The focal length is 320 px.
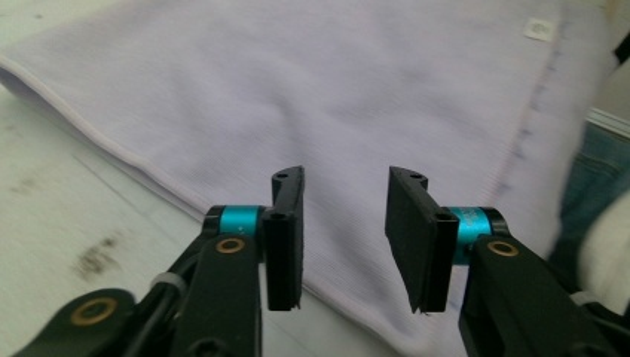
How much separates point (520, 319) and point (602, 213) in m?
0.305

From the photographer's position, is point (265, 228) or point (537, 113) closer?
point (265, 228)

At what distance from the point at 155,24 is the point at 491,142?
11.22 inches

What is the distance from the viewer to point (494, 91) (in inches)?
9.26

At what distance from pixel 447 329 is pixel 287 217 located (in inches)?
3.91

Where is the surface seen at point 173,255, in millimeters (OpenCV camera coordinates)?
(-72, 38, 162)

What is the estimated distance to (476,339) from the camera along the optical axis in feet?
0.227

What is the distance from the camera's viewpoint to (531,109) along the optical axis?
0.739 ft

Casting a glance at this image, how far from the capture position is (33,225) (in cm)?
17.0

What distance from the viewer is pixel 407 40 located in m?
0.270

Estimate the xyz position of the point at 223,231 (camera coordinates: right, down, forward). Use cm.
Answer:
(-2.3, 1.3, 8.1)

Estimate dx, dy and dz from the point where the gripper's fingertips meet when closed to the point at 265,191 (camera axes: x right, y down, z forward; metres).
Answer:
(-0.038, 0.000, 0.070)

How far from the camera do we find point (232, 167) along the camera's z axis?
19.3 centimetres

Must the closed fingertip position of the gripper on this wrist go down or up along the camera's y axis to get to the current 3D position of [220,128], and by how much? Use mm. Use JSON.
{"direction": "up", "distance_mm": 40}

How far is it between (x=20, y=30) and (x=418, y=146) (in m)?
0.339

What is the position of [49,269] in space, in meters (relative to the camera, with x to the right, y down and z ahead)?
(-0.130, 0.045, 0.157)

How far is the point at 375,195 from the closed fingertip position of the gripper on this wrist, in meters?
0.074

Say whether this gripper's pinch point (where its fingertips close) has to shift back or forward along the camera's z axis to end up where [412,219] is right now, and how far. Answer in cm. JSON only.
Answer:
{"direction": "back", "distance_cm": 2.7}

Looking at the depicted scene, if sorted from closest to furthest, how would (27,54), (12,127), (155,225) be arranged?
1. (155,225)
2. (12,127)
3. (27,54)

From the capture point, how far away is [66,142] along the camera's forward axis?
0.203m

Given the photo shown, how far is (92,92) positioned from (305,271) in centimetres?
20.1

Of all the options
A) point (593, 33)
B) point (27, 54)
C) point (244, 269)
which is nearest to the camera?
point (244, 269)

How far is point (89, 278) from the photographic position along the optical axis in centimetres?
15.4

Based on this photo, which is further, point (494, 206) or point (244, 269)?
point (494, 206)

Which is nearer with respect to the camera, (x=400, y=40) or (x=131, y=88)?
(x=131, y=88)

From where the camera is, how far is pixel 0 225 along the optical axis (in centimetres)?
17.0

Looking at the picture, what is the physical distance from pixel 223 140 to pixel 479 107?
176 millimetres
